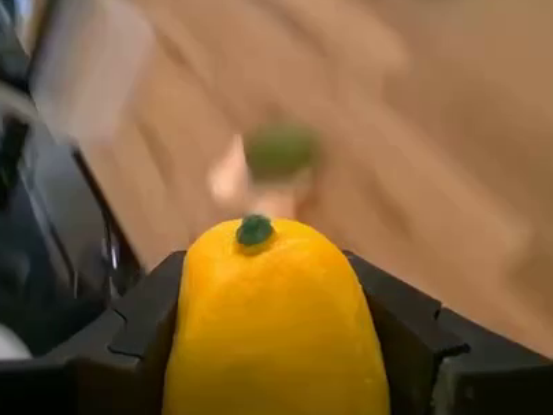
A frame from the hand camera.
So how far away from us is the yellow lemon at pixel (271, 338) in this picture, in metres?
Looks like 0.069 metres.
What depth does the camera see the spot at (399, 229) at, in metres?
Approximately 0.327 metres.
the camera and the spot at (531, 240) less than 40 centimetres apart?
yes
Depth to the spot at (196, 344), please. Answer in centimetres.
Close to 7.0 centimetres.
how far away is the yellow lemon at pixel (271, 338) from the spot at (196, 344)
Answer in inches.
Looks like 0.5 inches.
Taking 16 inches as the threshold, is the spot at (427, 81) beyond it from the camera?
no
